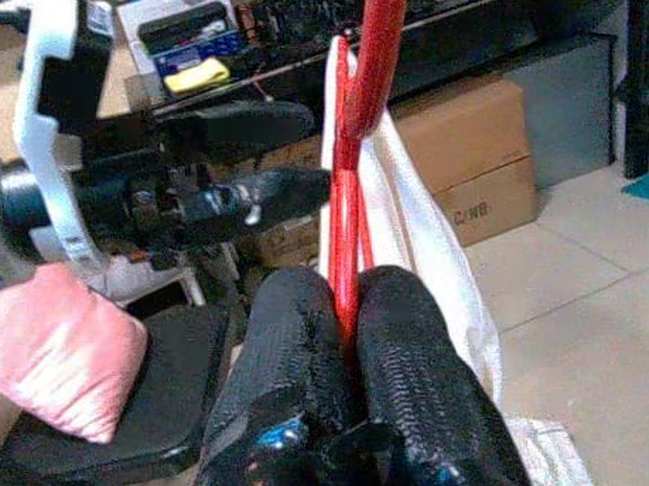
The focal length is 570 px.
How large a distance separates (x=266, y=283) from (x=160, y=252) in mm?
170

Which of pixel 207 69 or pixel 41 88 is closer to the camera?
pixel 41 88

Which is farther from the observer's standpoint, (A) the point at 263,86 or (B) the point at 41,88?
(A) the point at 263,86

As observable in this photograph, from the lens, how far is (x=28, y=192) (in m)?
0.235

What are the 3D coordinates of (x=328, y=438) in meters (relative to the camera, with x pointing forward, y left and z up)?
(0.061, 0.000, -0.021)

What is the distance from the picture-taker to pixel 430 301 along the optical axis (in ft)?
0.282

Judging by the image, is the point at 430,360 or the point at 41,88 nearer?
the point at 430,360

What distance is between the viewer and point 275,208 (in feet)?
0.811

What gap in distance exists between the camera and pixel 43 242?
245mm

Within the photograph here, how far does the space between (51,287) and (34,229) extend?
27.75 inches

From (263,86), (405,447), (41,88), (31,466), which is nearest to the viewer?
(405,447)

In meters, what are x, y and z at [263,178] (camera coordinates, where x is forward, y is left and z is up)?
(0.247, 0.027, 0.028)

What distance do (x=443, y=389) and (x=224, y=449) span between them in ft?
0.082

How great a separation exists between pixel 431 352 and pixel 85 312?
3.057ft

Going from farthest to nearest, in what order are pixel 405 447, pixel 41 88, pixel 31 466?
1. pixel 31 466
2. pixel 41 88
3. pixel 405 447

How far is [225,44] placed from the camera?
1450mm

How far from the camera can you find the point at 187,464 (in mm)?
784

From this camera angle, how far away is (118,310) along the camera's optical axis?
3.161ft

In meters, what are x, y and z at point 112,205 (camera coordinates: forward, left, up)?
(0.239, 0.091, 0.016)

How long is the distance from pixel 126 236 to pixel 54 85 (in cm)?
7.0

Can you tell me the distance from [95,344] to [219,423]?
90.0 centimetres

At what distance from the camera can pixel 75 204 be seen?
233 mm

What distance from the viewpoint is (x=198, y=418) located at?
0.821 m
